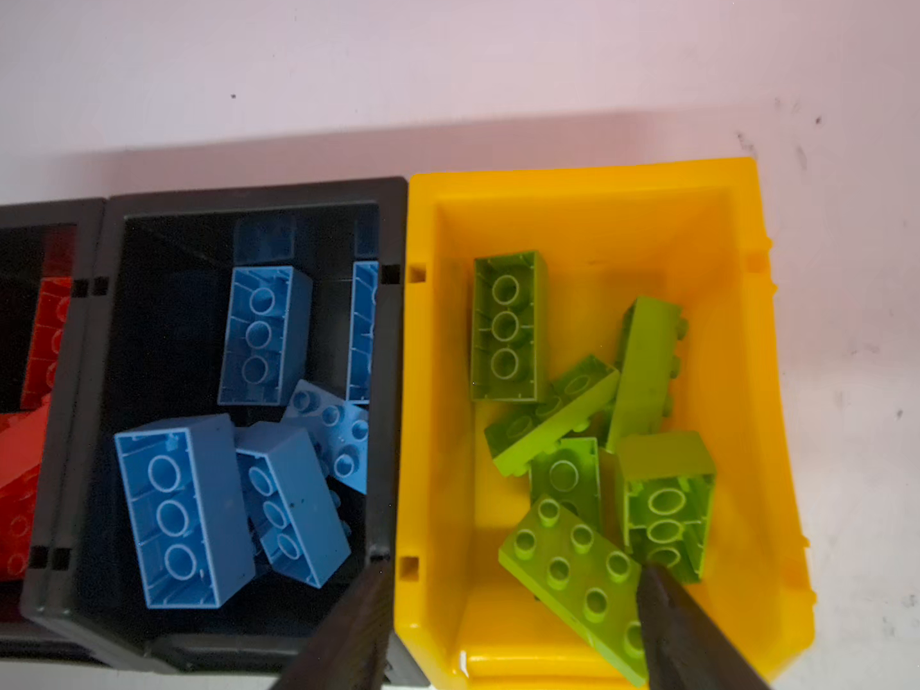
Which side edge of the image does the small green brick @ [522, 436] manage to be nearer to than the lime green brick @ [668, 474], left or right? Answer: left
Is the list [the lime green brick @ [668, 474], the small green brick @ [522, 436]] already sorted by image x from largest to smallest, with x growing rightward? Answer: yes
To move the yellow bin @ [655, 230] toward the middle of the image, do I slide it right or left? Answer: left
Would the yellow bin @ [655, 230] appear on the right or left if this photo were shown unmirrored? Answer: right
